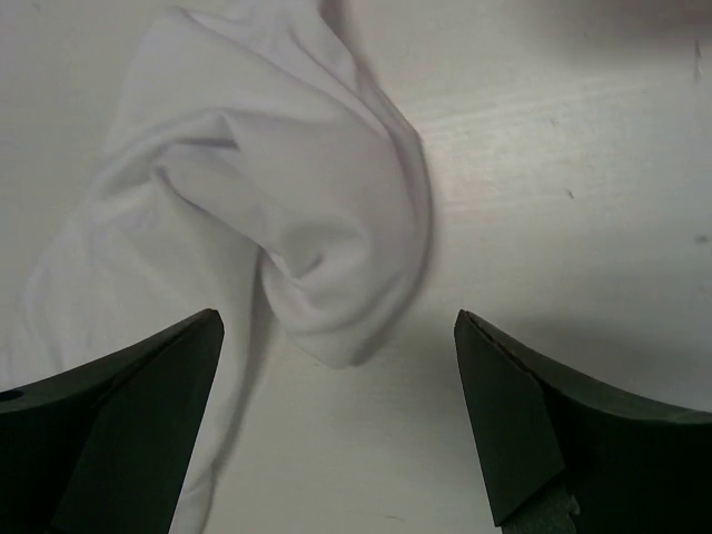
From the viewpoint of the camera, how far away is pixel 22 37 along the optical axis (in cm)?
34.5

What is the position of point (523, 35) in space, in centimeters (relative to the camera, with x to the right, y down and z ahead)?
(7.4, -10.6, 19.2)

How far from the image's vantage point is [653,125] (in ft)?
0.58

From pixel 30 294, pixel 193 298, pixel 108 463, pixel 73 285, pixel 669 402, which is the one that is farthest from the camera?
pixel 30 294

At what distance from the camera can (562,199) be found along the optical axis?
193 millimetres

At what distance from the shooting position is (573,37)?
0.18m

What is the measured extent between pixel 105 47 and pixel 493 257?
30.4 cm

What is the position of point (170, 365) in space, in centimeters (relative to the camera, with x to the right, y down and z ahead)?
(-4.7, 2.3, 10.9)

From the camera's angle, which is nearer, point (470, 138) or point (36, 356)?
point (470, 138)

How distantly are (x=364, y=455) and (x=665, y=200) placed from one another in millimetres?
198

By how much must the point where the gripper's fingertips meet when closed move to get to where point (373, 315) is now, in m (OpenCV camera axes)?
(0.015, 0.004, 0.071)

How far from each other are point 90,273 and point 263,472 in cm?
20.7

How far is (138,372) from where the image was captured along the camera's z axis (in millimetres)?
93

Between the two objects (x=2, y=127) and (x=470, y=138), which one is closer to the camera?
(x=470, y=138)

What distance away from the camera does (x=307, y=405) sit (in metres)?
0.27

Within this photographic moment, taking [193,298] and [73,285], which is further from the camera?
[73,285]

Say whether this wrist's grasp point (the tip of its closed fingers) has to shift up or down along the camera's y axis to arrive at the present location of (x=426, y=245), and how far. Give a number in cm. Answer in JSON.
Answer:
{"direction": "up", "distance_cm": 3.1}

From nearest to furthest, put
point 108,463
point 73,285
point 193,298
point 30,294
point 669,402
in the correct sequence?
1. point 108,463
2. point 669,402
3. point 193,298
4. point 73,285
5. point 30,294

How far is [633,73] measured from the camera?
0.578 ft

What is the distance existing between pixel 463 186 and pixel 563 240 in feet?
0.17

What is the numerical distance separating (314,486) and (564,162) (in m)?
0.23

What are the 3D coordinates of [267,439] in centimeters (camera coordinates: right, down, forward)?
(-5.8, 10.9, 28.3)

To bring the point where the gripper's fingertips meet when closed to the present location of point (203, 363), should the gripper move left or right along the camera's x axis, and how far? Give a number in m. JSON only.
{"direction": "left", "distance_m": 0.041}

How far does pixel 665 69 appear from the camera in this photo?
0.17 metres

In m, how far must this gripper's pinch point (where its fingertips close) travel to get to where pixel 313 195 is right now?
0.07

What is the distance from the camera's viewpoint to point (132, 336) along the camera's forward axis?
330 millimetres

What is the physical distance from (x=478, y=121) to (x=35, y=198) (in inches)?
14.38
